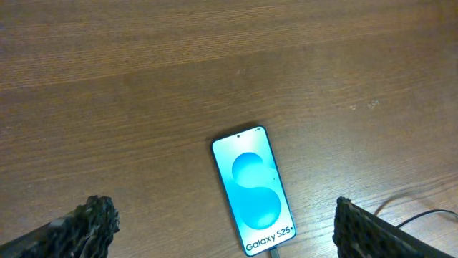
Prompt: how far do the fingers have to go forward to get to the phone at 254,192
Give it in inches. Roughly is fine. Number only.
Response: 6

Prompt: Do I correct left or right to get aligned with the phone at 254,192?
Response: right

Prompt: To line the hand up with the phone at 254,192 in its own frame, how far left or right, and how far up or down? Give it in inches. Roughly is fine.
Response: right 1; down 5

